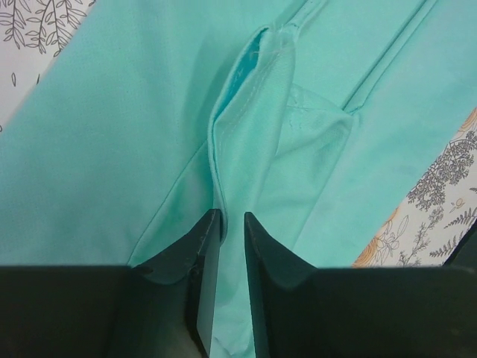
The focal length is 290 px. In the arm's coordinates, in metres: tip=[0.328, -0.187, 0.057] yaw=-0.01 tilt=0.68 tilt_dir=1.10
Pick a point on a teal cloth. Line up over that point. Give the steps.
Teal cloth: pixel (300, 113)
Going straight down, the gripper lands at: (219, 204)
Offset right in the image ~ 0.057 m
Offset up in the image ~ 0.049 m
Image right, in the arm's axes = (cos(yaw), sin(yaw)) = (cos(-0.01), sin(-0.01)) = (1.000, -0.010)
Image up, in the arm's axes = (-sin(yaw), cos(yaw)) = (0.010, 1.000)
Move = offset right * image right + offset up * image up = 0.057 * (1.000, -0.010) + 0.049 * (0.010, 1.000) = (0.057, 0.048) m
New position = tip + move = (0.328, -0.187) + (0.057, 0.048) = (0.385, -0.139) m
Distance to move = sqrt(0.057**2 + 0.048**2) = 0.075 m
Lined up before the move (within 0.02 m)? 0.075 >= 0.02, so no
